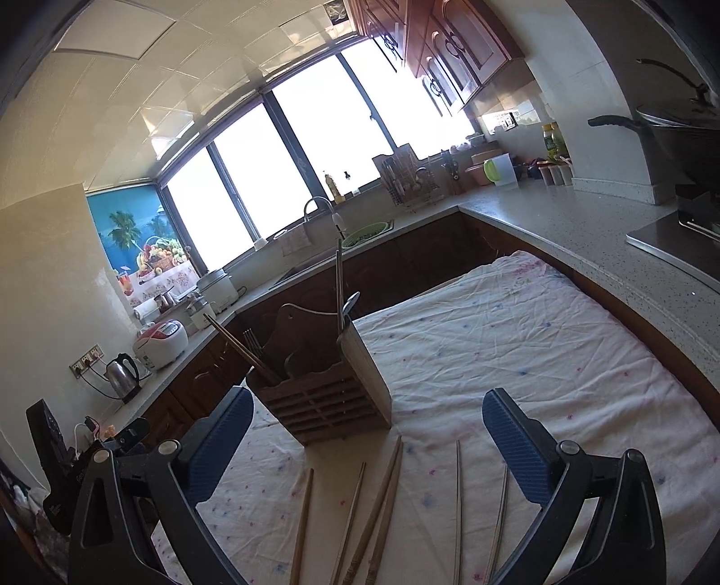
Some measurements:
depth to pixel (384, 90) (m): 1.58
pixel (268, 211) z-depth (m): 2.08
camera-to-pixel (133, 231) distance (m): 1.59
viewer distance to pixel (281, 254) (m): 2.02
deeper of pixel (208, 440) and pixel (496, 250): pixel (496, 250)
pixel (170, 349) camera distance (m): 1.15
